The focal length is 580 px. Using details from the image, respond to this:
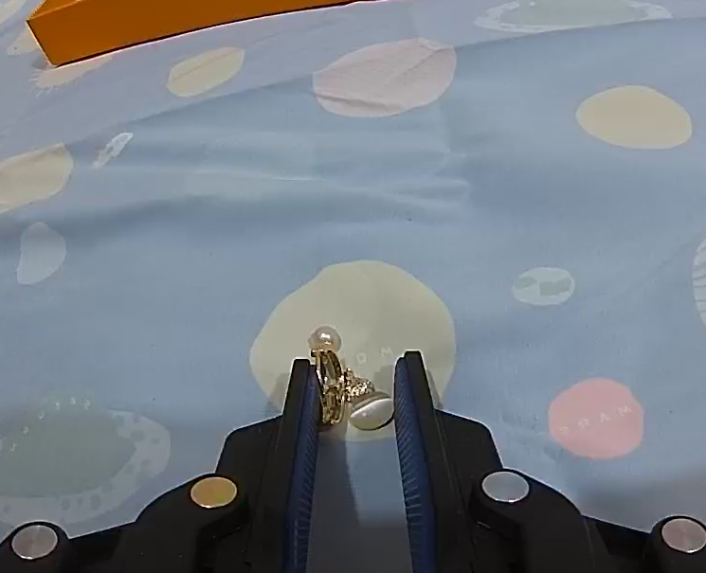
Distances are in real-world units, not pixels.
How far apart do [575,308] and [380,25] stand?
14.3 centimetres

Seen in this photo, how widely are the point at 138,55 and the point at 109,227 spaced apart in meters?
0.114

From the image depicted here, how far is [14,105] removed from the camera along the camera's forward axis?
10.28 inches

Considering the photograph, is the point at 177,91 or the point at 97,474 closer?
the point at 97,474

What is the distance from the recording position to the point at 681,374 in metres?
0.110

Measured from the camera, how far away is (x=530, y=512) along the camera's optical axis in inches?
2.82

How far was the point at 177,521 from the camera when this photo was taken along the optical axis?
0.235ft

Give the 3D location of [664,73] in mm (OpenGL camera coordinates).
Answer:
(101, 67, -162)

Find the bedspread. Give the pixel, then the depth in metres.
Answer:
(543, 187), 0.148 metres

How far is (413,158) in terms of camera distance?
16.5 cm

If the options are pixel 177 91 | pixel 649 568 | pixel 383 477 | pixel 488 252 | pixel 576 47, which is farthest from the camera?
pixel 177 91

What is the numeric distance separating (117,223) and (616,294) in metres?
0.150

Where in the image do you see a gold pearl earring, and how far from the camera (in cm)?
(349, 395), 12.7 cm

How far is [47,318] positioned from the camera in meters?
0.165

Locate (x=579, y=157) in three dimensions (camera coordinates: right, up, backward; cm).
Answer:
(6.2, 3.5, -15.0)

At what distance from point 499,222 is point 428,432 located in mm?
70

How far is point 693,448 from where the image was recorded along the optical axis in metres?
0.101

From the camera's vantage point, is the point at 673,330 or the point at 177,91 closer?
the point at 673,330

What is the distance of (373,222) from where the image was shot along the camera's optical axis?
15.5cm
